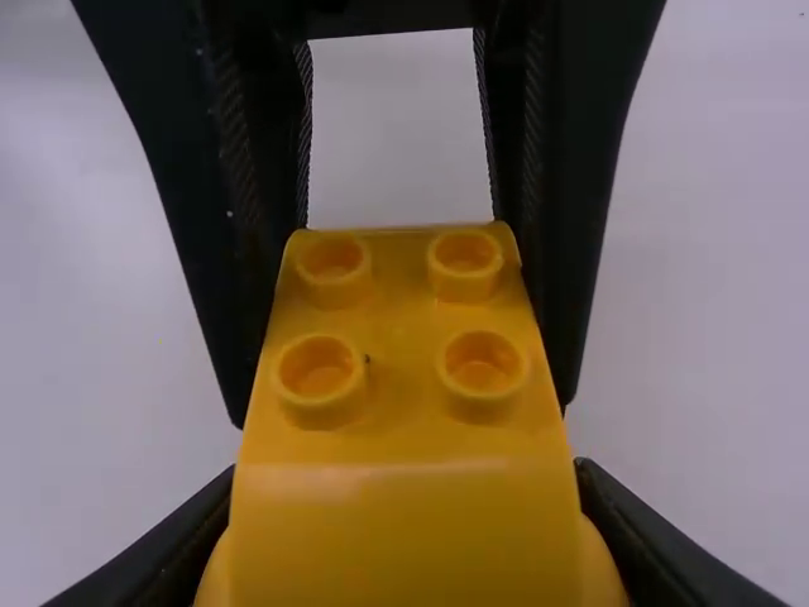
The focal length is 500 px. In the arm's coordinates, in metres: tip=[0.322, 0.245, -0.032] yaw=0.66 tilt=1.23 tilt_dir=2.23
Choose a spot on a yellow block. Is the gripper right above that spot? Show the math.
Yellow block: pixel (406, 477)
Spot straight below the gripper: (409, 491)
Gap right in the image ≈ -0.001 m
Gap up in the image ≈ -0.017 m (measured parallel to the ground, though from here the point appears above the landing spot)
Image right, in the arm's axes = (cos(yaw), sin(yaw)) = (cos(0.66), sin(0.66)) = (0.790, 0.613)
Image up, in the arm's axes = (-sin(yaw), cos(yaw)) = (-0.613, 0.790)
Move = gap right × image right + gap up × image up = -0.001 × (0.790, 0.613) + (-0.017) × (-0.613, 0.790) = (0.010, -0.014) m
New position = tip + move = (0.322, 0.245) + (0.010, -0.014) = (0.332, 0.231) m
Length of the move = √(0.010² + (-0.014)²) = 0.017 m
Lined up (within 0.02 m)? 0.017 < 0.02, so yes
